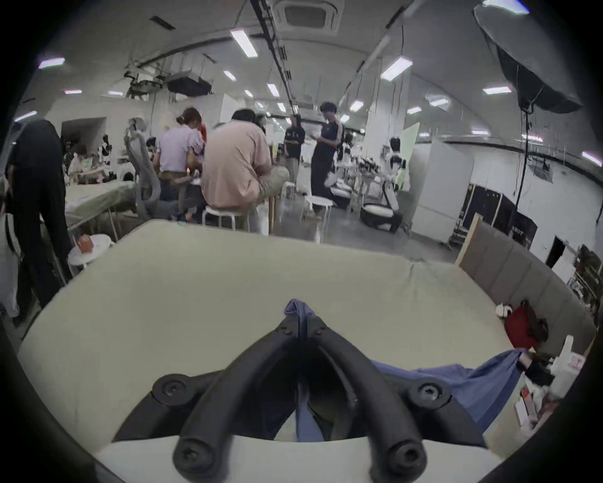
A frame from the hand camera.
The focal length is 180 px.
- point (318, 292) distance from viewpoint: 55.4cm
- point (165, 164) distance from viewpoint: 108.3cm
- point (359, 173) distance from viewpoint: 352.5cm
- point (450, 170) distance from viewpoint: 218.1cm
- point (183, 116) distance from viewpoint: 105.2cm
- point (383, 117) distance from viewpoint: 428.6cm
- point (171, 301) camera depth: 39.0cm
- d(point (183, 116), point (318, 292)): 168.7cm
